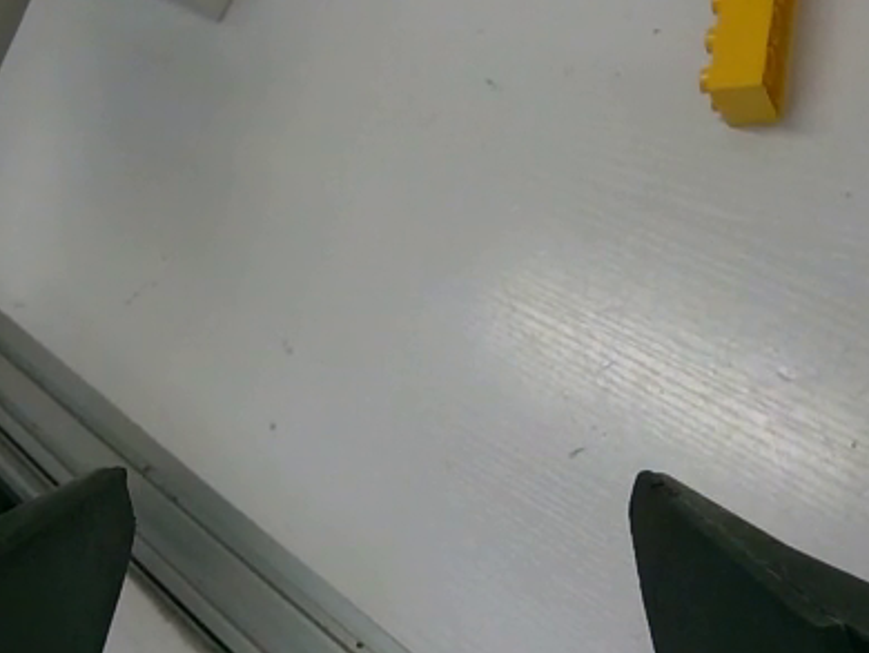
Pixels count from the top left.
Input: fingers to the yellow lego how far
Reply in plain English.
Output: Approximately 9.7 in.
